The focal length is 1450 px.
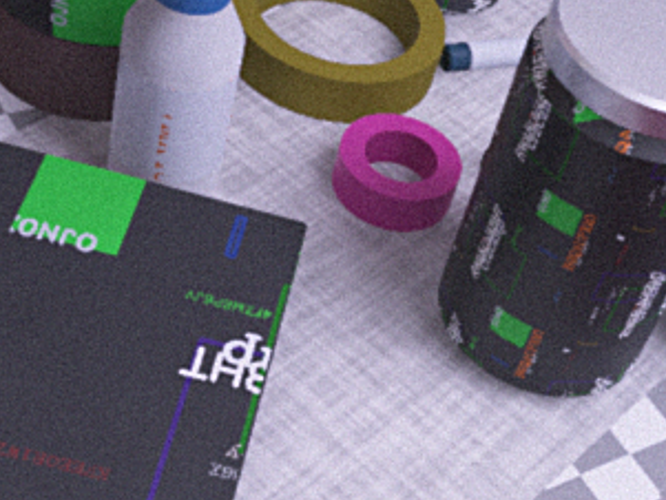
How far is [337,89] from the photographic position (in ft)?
2.082

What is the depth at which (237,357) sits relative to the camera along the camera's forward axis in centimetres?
51.0

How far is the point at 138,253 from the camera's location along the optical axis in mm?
535

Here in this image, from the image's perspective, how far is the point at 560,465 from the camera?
53.7 centimetres

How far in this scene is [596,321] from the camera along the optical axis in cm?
52.1

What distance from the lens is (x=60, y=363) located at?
1.620ft

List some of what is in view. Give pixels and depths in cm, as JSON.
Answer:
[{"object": "book", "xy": [63, 408], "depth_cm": 48.1}, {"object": "bottle", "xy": [178, 69], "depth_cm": 53.9}]

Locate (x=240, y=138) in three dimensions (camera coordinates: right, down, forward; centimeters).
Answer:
(-4.0, -4.8, 62.9)

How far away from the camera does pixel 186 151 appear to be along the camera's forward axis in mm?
570

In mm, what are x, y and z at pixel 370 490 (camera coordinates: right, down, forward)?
(13, 85, 514)

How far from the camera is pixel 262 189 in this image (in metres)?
0.609
